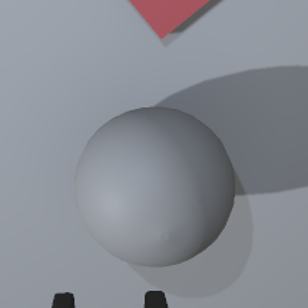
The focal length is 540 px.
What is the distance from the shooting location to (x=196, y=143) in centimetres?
20.4

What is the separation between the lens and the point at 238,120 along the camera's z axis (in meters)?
0.255

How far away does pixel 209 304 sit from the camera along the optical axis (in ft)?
1.033

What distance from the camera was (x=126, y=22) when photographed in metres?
0.224

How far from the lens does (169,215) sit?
196 millimetres

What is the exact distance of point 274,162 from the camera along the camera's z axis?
0.883 feet

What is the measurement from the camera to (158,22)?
220mm

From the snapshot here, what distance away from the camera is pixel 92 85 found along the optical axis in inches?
9.32
